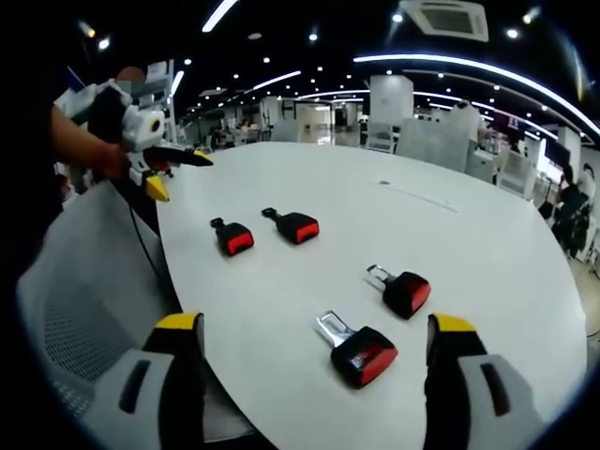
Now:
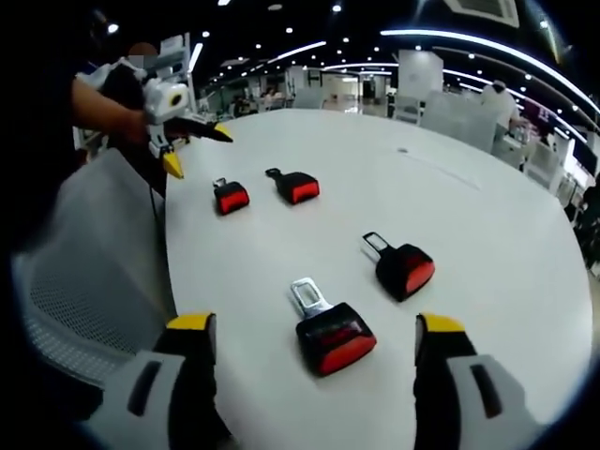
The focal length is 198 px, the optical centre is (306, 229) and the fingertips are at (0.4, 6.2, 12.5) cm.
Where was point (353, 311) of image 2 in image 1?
[376, 332]
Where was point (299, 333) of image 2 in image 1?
[333, 356]
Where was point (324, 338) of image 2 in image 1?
[356, 357]
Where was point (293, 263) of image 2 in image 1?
[309, 297]
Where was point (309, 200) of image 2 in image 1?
[311, 239]
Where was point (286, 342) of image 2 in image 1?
[321, 365]
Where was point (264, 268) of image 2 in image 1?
[285, 305]
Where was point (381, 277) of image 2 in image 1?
[388, 301]
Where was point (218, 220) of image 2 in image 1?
[226, 261]
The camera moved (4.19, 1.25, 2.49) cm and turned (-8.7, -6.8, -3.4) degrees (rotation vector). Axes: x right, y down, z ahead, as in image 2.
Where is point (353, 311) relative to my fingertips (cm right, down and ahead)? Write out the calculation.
Same point in image 1: (376, 332)
Lens distortion: too large to triangulate
Estimated depth ≈ 13.8 cm
Right of the camera ≈ 3.6 cm
Down from the camera ≈ 6.2 cm
From the fingertips = (right, down, depth) - fingertips = (3.6, 6.2, 13.8) - (0.4, 6.2, 12.5) = (3.2, 0.0, 1.3) cm
Between the fingers? maybe
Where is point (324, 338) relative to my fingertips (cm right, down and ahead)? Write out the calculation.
Same point in image 1: (356, 357)
Lens distortion: too large to triangulate
Estimated depth ≈ 12.2 cm
Right of the camera ≈ 1.2 cm
Down from the camera ≈ 7.6 cm
From the fingertips = (right, down, depth) - fingertips = (1.2, 7.6, 12.2) - (0.4, 6.2, 12.5) = (0.8, 1.4, -0.3) cm
Between the fingers? maybe
